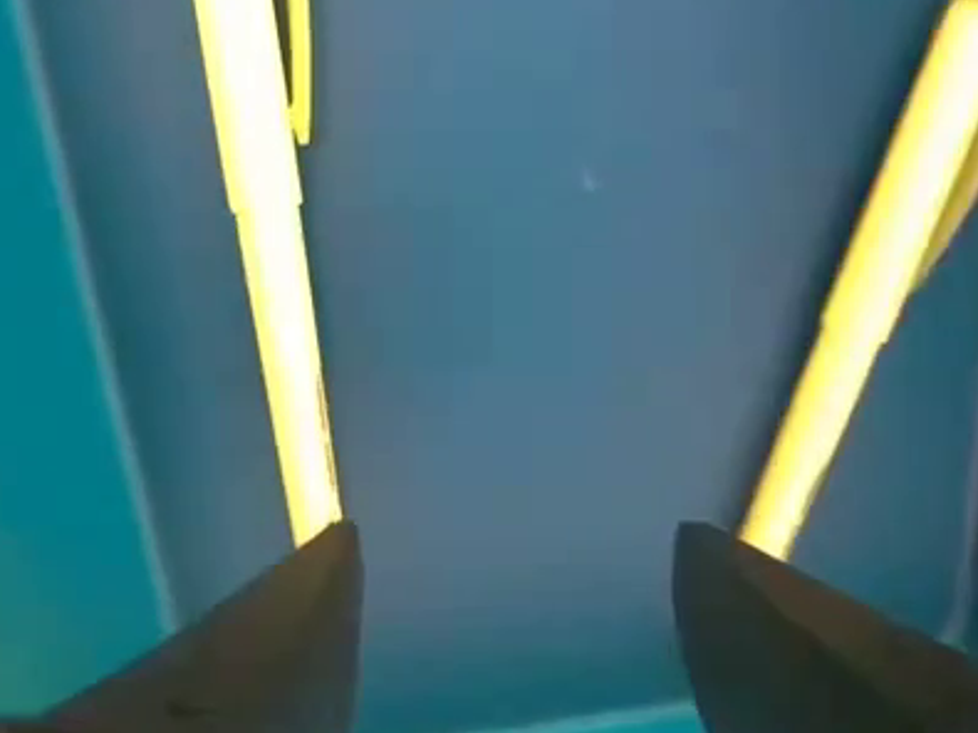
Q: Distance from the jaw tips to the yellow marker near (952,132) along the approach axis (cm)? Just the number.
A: 5
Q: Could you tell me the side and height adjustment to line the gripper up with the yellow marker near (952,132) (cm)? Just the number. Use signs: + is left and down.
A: (-7, -5)
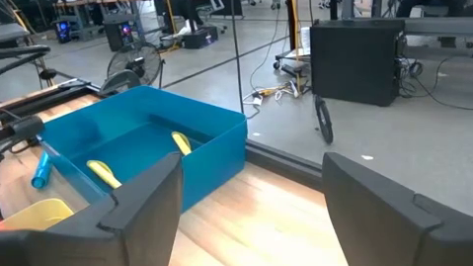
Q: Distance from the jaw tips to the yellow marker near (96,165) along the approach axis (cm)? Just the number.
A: 28
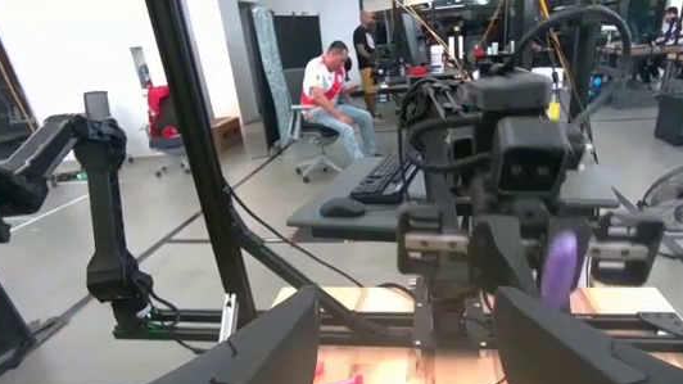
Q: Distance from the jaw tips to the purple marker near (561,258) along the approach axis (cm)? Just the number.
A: 13
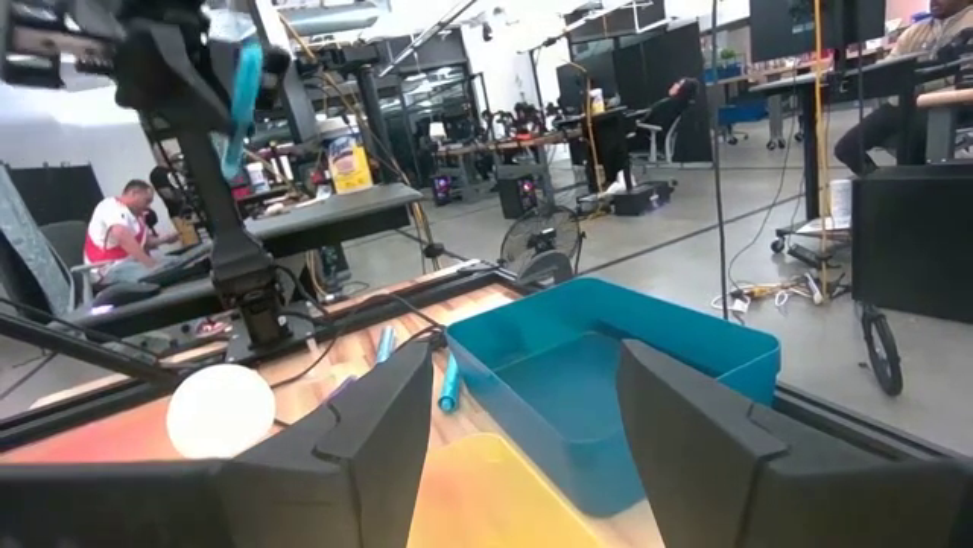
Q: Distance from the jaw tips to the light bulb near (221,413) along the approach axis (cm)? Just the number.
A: 14
